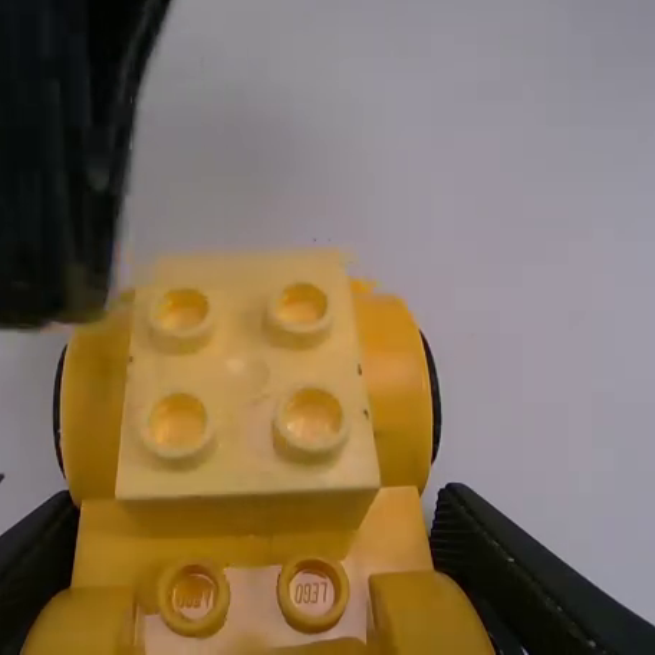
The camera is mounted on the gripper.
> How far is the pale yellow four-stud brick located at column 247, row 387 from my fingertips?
Approximately 34 millimeters.
